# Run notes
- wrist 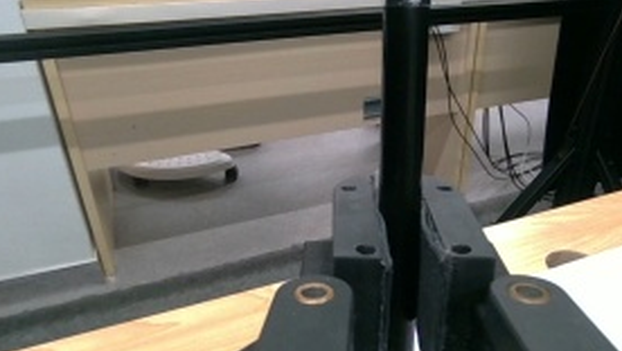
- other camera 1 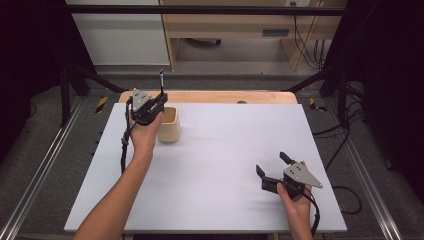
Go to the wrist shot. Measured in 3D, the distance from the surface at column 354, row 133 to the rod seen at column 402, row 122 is 2.25 meters.
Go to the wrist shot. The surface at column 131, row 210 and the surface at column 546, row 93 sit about 1.54 meters from each other.
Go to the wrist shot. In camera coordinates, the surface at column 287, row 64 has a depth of 1.35 meters.
